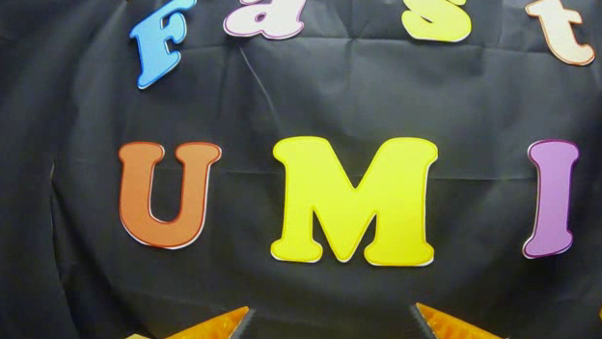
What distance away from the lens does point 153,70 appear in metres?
0.710

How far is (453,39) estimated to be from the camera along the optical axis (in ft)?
1.905

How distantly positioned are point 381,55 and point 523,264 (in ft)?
1.950

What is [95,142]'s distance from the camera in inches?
27.71

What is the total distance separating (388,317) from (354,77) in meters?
0.559

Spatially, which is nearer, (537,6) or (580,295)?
(580,295)

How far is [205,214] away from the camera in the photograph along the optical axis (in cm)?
63.9

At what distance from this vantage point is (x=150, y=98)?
2.325ft

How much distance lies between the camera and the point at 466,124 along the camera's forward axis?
54.6 centimetres

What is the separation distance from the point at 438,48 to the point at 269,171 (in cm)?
47.8

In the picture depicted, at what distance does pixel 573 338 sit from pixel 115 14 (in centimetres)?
171.6

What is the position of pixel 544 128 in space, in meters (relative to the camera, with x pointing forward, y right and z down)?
(0.509, 0.527, -0.108)

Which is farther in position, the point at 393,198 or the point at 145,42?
the point at 145,42

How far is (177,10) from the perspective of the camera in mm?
732

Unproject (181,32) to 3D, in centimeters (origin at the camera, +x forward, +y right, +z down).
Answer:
(71.3, -33.5, -41.9)

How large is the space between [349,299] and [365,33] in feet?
2.114

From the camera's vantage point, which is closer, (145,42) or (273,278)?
(273,278)

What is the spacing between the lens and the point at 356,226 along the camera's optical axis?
55.7cm

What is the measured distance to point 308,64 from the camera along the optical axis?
2.045 feet

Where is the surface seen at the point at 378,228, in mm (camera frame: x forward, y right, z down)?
(547, 144, 125)

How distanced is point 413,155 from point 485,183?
16.2 cm
